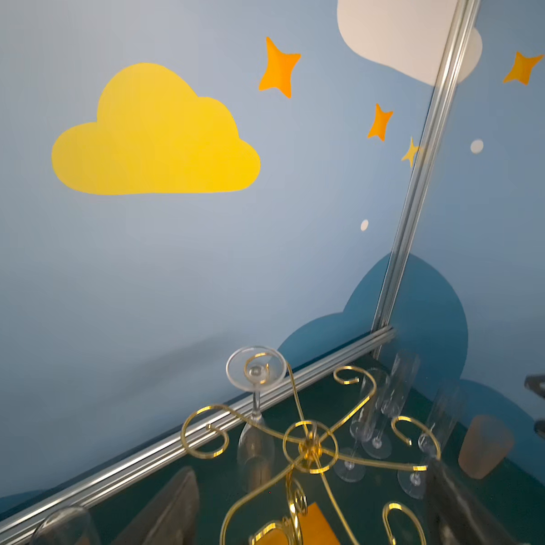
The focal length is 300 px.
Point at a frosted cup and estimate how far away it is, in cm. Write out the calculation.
Pixel: (488, 441)
Opposite edges: (461, 467), (502, 423)
Apparent size = √((502 - 461)² + (467 - 423)²) = 60 px
Real size ≈ 12.4 cm
Distance from the camera = focal length × real size / apparent size = 300 × 12.4 / 60 = 62.0 cm
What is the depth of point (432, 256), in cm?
77.2
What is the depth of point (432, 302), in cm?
80.3
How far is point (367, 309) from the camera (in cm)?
87.6
